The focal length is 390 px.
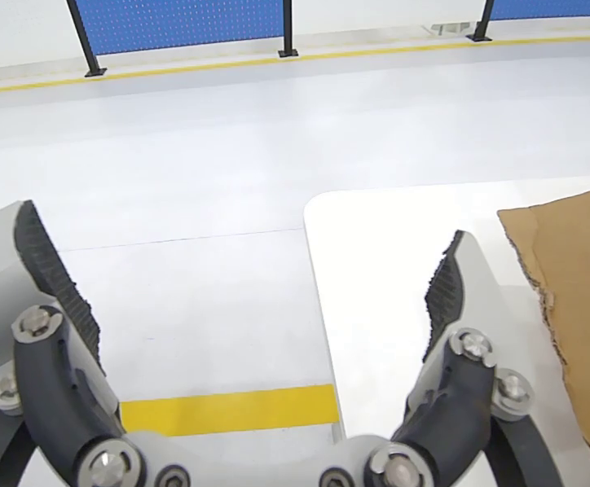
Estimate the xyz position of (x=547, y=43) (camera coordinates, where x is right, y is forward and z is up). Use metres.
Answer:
(1.762, 2.744, 1.390)

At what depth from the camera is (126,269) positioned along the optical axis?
1.285 m

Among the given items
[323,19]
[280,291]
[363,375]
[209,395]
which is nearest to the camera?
[363,375]

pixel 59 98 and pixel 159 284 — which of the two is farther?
pixel 59 98

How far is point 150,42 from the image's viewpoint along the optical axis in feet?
7.904

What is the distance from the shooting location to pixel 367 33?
2651 millimetres

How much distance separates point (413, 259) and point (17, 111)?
2516 millimetres

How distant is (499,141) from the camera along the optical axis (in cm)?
185.9

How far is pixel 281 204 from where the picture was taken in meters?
1.525

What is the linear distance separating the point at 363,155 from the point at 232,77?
113.4cm

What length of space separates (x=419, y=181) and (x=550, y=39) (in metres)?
2.139

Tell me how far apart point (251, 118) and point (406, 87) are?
930mm

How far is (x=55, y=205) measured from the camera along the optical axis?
1.492 m

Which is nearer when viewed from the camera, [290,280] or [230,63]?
[290,280]

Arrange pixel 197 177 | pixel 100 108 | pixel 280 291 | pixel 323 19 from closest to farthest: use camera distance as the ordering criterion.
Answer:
1. pixel 280 291
2. pixel 197 177
3. pixel 100 108
4. pixel 323 19

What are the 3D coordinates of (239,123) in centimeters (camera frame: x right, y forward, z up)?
(-28.1, 196.4, 62.0)

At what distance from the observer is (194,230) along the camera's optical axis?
1421 millimetres

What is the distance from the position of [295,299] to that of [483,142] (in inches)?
48.69

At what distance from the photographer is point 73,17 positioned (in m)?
2.208

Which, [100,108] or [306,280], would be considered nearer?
[306,280]

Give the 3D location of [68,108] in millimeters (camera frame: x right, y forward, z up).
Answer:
(-1326, 2080, 787)

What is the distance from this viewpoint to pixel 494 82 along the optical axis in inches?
90.41

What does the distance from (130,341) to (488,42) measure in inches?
117.63
